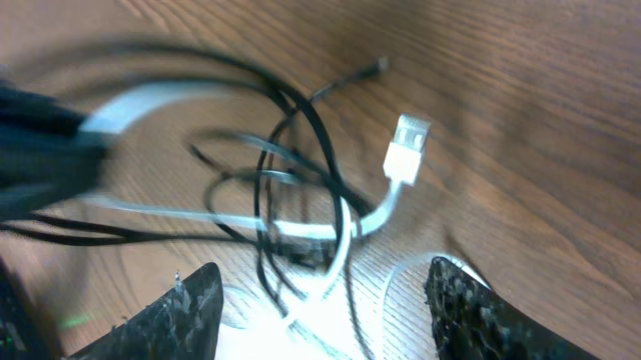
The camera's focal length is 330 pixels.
**Question:** In the approach direction, what's the distance between the fingertips and the white USB plug at x=402, y=165? Reply in plain English.
**Answer:** It's 15.4 cm.

**Question:** Gripper needs to go left or right to reach the white USB plug at x=402, y=165? Reply in plain English.
**Answer:** Going by the photo, right.

